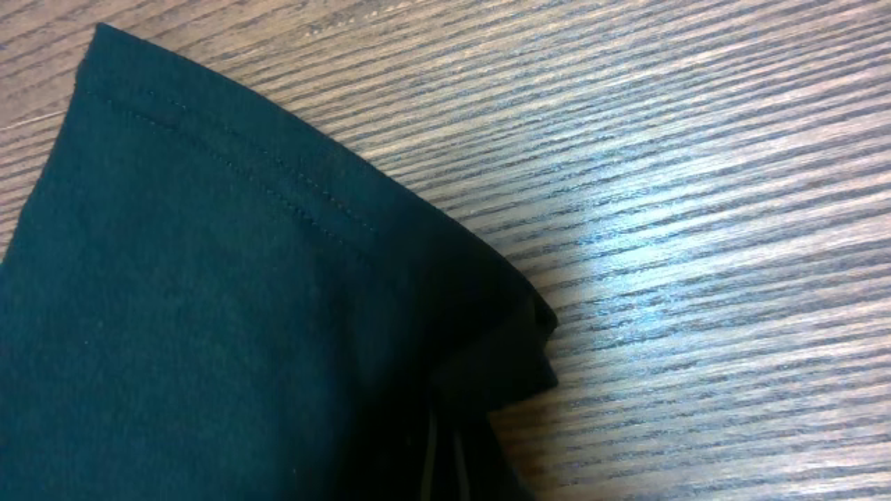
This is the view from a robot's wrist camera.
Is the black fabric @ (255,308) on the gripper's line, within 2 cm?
no

